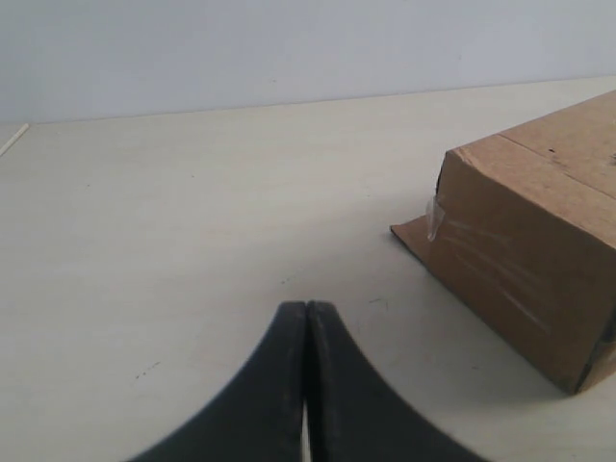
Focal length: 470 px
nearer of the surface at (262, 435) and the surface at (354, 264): surface at (262, 435)
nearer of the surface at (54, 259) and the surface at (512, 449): surface at (512, 449)
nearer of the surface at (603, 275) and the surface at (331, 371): surface at (331, 371)
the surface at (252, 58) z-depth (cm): 63.0
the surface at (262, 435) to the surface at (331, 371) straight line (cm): 2.2
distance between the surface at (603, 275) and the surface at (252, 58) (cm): 50.7
